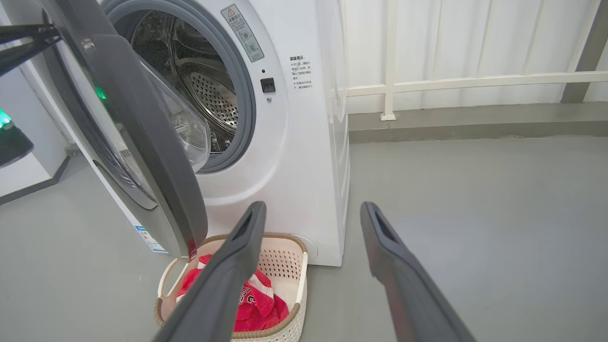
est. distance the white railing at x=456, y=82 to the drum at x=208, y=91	117 centimetres
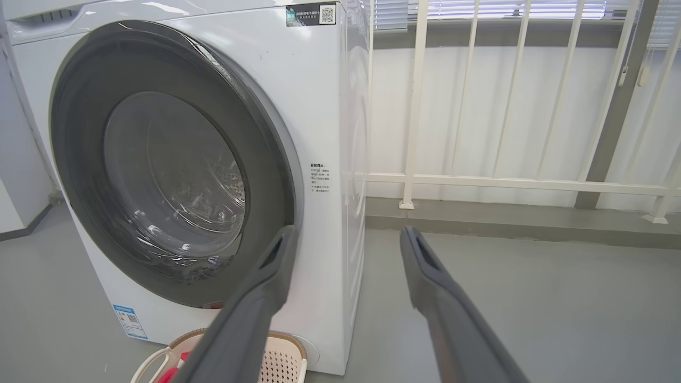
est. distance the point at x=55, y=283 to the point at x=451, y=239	170 centimetres
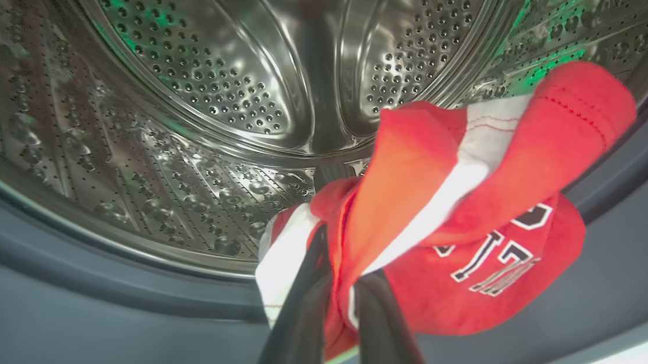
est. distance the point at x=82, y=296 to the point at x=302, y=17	35 centimetres
